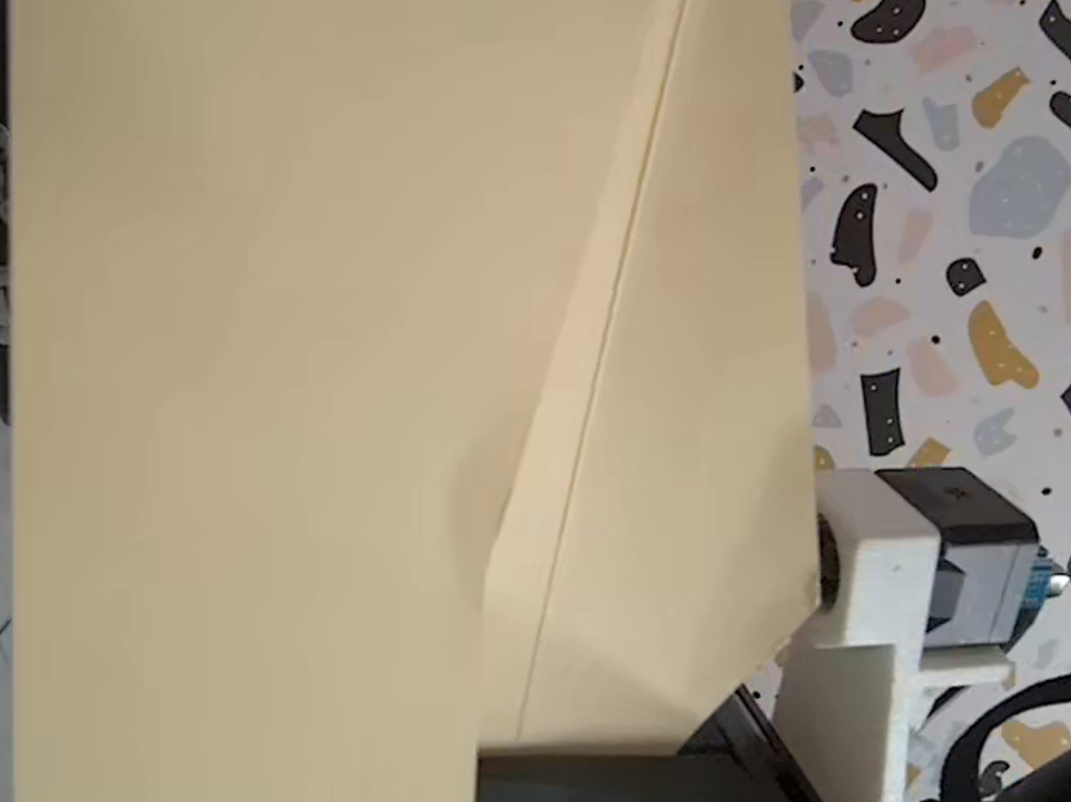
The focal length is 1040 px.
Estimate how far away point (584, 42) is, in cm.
17.5
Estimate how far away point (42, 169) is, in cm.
16.3
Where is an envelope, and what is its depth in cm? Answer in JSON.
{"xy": [411, 303], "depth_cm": 18.2}
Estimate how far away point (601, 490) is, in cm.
20.3
